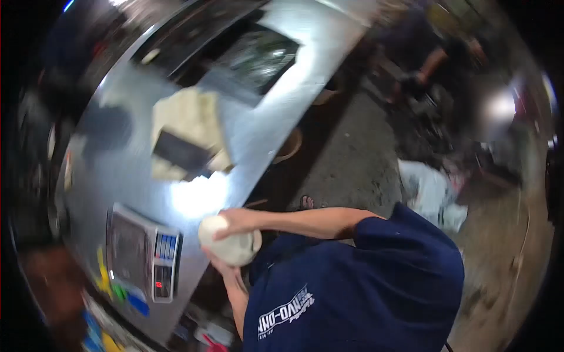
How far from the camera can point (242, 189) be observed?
0.650 metres

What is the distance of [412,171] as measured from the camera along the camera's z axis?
1.440m

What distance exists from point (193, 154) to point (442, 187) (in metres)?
2.113

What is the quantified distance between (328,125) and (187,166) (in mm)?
1383

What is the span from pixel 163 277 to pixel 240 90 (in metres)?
0.803

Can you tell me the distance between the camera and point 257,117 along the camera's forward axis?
2.215 ft

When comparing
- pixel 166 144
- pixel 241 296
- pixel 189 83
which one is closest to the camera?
pixel 241 296

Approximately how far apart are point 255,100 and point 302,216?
0.512 metres

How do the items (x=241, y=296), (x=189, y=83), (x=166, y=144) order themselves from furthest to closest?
(x=189, y=83) → (x=166, y=144) → (x=241, y=296)

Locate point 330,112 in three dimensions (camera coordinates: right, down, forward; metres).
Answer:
(0.440, -0.652, 1.608)

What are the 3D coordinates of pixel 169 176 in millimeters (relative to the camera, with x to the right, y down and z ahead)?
(-401, -12, 540)

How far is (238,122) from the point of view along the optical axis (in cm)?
65.9

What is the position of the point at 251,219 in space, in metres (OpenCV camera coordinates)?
(-0.077, 0.093, 0.415)

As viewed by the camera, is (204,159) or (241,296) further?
(204,159)

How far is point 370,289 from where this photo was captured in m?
0.161

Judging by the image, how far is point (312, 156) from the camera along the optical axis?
160.1 cm

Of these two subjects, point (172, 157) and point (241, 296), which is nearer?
point (241, 296)

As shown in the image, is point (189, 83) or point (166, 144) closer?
point (166, 144)

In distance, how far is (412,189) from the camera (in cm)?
137.7

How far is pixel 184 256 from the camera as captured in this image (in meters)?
0.569

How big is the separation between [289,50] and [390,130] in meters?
1.450

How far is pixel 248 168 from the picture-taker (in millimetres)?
656

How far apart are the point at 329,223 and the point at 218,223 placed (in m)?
0.287
